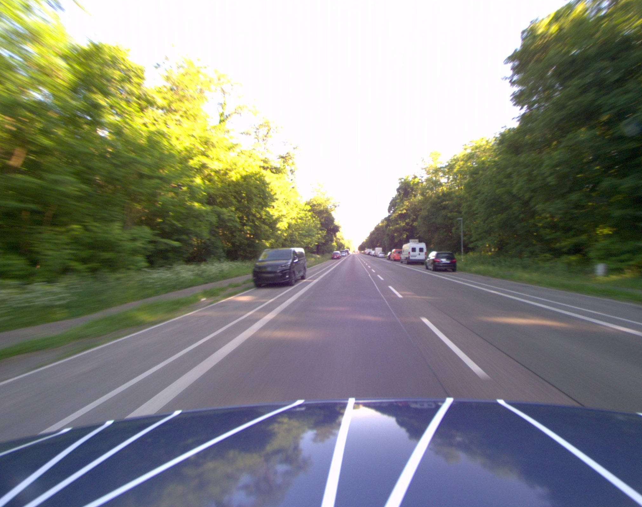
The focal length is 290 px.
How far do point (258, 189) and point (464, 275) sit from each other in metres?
21.9

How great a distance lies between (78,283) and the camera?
38.1ft

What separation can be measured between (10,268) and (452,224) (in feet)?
126

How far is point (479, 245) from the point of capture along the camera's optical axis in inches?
1171

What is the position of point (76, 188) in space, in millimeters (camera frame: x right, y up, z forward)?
(-7532, 2038, 9957)

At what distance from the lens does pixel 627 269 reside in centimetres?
1232

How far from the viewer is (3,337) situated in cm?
800

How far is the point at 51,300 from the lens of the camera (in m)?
9.40

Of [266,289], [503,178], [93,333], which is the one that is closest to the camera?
[93,333]

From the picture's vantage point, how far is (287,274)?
539 inches

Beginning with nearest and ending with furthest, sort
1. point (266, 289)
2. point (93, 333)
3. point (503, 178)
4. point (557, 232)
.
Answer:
point (93, 333), point (266, 289), point (557, 232), point (503, 178)

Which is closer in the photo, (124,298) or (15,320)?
(15,320)

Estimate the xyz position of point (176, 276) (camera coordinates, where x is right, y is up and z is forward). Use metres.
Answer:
(-7.22, -1.16, 15.69)

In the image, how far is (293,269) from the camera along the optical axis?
1444 centimetres

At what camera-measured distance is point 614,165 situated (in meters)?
13.3

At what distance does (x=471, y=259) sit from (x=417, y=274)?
44.8ft

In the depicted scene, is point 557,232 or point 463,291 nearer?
point 463,291

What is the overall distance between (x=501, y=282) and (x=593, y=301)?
5697mm

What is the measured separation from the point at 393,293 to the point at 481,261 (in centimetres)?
2048

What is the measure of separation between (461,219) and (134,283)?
33231 mm

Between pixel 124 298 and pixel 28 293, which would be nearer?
pixel 28 293

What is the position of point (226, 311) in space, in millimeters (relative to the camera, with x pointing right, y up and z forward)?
(-2826, -1793, 9268)

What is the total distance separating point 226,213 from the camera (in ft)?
77.8
